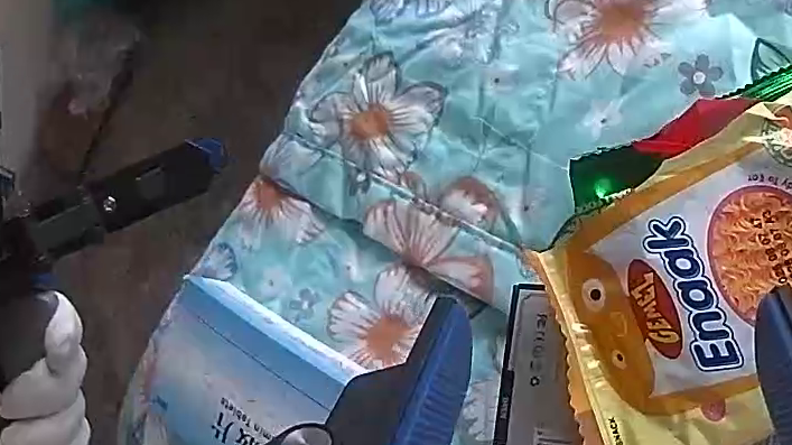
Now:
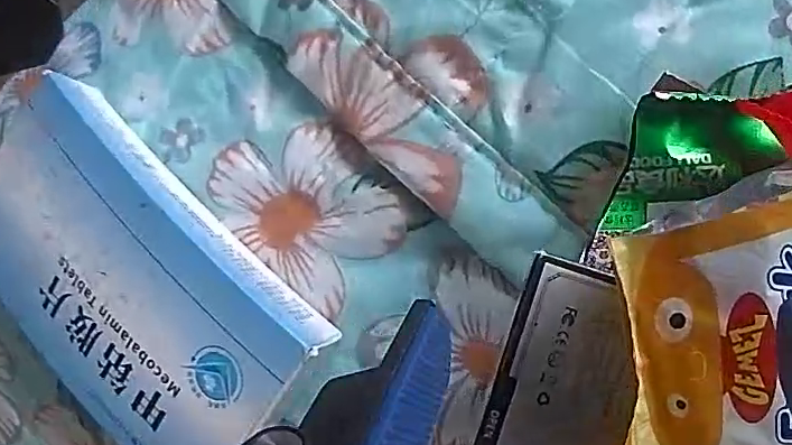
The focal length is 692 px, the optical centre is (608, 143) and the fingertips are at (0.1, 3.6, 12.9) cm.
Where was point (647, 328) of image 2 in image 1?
[580, 307]
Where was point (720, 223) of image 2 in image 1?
[601, 219]
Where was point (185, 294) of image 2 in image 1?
[311, 396]
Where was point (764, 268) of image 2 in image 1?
[639, 240]
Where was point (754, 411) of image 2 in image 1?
[671, 349]
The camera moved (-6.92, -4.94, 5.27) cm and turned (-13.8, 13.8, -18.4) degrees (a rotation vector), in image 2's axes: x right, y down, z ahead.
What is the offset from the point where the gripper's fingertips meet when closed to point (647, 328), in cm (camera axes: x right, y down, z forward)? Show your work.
Same point in image 1: (580, 307)
Lens distortion: small
With the camera's turn undone = (580, 307) rotated by (13.8, -13.8, 18.4) degrees = (388, 98)
Disparity in x = 388 - 647 = -259 px
Pixels from centre = 388 - 608 = -220 px
Depth = (focal length * move right - pixels from centre * move ahead) / disparity = (692 * (-6.92) - (-220) * 5.27) / (-259) = (-4788.64 - (-1159.4)) / (-259) = -3629.24 / (-259) = 14.0 cm
Right of the camera ≈ 0.8 cm
Down from the camera ≈ 3.9 cm
Offset = (right, down, depth) - fingertips = (0.8, 3.9, 14.0) - (0.1, 3.6, 12.9) = (0.7, 0.3, 1.1) cm
Between the fingers? maybe
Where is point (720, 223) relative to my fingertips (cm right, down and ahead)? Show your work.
Same point in image 1: (601, 219)
Lens distortion: small
With the camera's turn undone = (601, 219) rotated by (13.8, -13.8, 18.4) degrees = (435, 19)
Disparity in x = 435 - 720 = -285 px
Pixels from centre = 435 - 608 = -173 px
Depth = (focal length * move right - pixels from centre * move ahead) / disparity = (692 * (-6.92) - (-173) * 5.27) / (-285) = (-4788.64 - (-911.71)) / (-285) = -3876.93 / (-285) = 13.6 cm
Right of the camera = (x - centre x) * depth / focal length = (720 - 608) * 13.6 / 692 = 2.2 cm
Down from the camera = (y - centre y) * depth / focal length = (223 - 143) * 13.6 / 692 = 1.6 cm
Offset = (right, down, depth) - fingertips = (2.2, 1.6, 13.6) - (0.1, 3.6, 12.9) = (2.1, -2.0, 0.7) cm
Between the fingers? no
